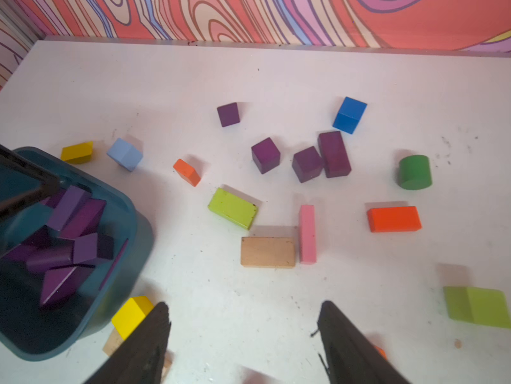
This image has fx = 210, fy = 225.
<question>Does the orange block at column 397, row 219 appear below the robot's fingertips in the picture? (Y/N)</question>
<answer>N</answer>
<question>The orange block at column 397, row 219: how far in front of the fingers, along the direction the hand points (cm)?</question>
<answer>15.2 cm</answer>
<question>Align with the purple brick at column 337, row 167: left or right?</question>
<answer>Right</answer>
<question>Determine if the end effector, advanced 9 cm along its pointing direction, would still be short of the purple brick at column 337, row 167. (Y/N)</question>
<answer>Y</answer>
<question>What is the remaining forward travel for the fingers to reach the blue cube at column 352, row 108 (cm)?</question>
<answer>25.1 cm</answer>
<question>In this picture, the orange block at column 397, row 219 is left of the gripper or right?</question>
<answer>Right</answer>
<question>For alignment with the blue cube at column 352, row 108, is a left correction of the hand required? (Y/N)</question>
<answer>N</answer>
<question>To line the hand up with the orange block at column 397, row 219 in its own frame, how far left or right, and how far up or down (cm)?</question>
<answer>18.1 cm right, 5.2 cm down</answer>
